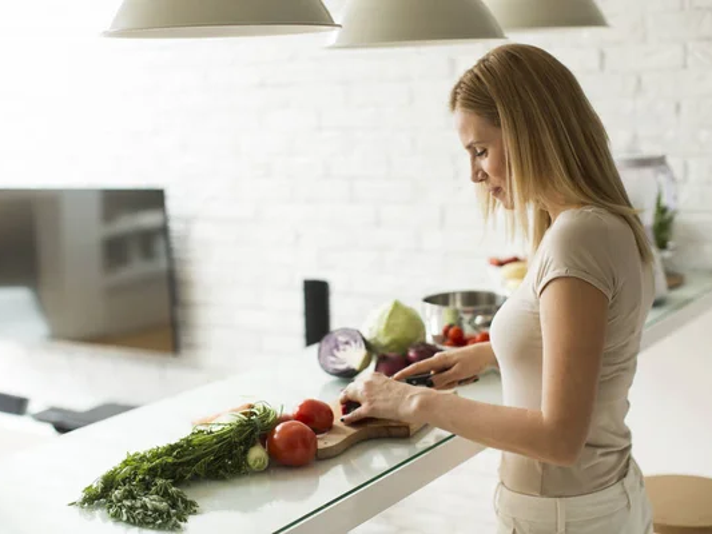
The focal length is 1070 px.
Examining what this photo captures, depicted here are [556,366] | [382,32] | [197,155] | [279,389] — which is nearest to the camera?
[556,366]

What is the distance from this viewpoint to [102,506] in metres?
1.58

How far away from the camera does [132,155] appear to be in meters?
4.43

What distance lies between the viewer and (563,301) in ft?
5.07

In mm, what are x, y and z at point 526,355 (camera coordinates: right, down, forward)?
(269, 140, 1677)

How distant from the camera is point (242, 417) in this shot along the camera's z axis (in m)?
1.74

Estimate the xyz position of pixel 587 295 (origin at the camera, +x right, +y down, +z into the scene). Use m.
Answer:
(0.33, 0.04, 1.54)

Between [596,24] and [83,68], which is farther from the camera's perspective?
[83,68]

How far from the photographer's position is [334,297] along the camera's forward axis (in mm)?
4016

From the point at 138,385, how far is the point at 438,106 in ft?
6.17

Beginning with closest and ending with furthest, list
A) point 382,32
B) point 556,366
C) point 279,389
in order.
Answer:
1. point 556,366
2. point 382,32
3. point 279,389

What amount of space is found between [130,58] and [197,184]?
1.96 feet

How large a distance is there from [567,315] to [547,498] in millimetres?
357

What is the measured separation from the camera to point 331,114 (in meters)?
3.89

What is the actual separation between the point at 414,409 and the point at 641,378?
1.78m

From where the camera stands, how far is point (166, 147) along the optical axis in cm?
433

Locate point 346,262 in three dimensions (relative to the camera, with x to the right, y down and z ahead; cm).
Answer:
(-3, -2, 397)

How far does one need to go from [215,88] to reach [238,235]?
578mm

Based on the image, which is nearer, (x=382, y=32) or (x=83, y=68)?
(x=382, y=32)

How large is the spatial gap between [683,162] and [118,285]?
2.36 meters

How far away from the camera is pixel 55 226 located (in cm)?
452

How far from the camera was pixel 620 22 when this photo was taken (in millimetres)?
3244

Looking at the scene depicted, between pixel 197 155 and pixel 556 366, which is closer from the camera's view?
pixel 556 366
